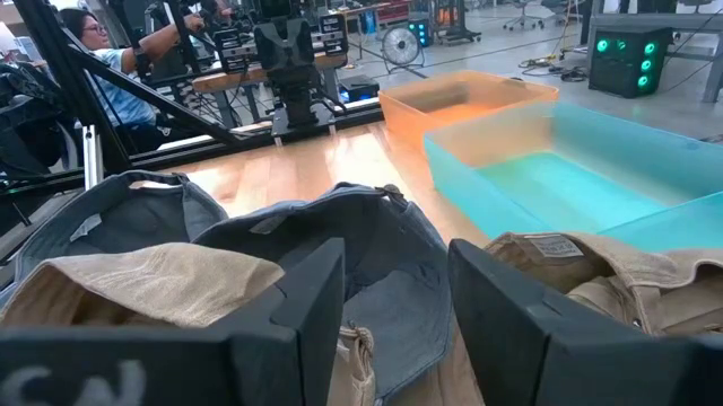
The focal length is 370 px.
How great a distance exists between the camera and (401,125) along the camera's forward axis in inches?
25.60

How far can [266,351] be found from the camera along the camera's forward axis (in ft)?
0.154

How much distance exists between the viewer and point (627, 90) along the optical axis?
2903 millimetres

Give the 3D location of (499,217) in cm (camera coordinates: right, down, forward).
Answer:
(13.3, 1.5, 34.9)

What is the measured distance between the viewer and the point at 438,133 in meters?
0.494

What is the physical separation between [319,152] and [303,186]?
126 millimetres

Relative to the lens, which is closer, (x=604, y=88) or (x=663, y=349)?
(x=663, y=349)

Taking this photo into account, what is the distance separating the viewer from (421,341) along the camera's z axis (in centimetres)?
24.4

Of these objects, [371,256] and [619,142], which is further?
[619,142]

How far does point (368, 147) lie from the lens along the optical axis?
65.5 cm

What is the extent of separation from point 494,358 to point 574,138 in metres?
0.497

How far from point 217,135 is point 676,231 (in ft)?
2.417

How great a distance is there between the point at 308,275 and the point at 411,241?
189 mm

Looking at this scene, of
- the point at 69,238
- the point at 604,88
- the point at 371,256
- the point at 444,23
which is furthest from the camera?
the point at 444,23

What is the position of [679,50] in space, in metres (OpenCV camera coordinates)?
(2.544, -1.205, 2.901)

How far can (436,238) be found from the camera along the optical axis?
241 mm

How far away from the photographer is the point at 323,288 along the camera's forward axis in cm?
7.6

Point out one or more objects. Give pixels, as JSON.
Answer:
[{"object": "person", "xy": [123, 102]}]
